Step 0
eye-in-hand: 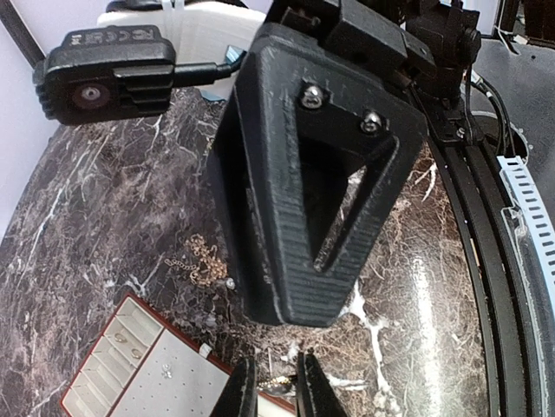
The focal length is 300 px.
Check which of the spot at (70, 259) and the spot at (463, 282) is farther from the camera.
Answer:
The spot at (70, 259)
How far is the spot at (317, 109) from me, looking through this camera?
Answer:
About 8.4 cm
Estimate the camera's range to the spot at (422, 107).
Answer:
About 33.9 cm
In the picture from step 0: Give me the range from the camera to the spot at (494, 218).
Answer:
About 25.0 cm
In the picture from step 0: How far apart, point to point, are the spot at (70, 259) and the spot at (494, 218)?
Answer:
About 51.1 cm
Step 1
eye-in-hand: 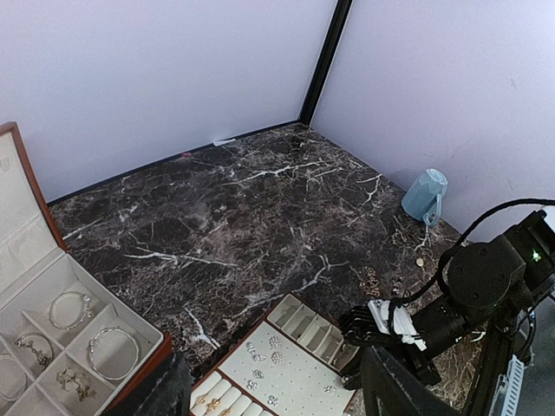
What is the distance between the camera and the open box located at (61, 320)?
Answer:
About 29.2 cm
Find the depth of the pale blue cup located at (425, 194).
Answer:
About 61.4 cm
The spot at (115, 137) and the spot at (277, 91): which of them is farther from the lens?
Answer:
The spot at (277, 91)
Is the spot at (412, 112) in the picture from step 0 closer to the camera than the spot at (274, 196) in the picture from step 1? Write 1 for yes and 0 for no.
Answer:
1
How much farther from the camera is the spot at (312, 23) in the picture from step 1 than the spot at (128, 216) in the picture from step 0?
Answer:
33.4 cm
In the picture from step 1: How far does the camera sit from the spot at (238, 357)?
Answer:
About 31.3 cm
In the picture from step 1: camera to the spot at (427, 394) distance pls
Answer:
About 5.9 cm
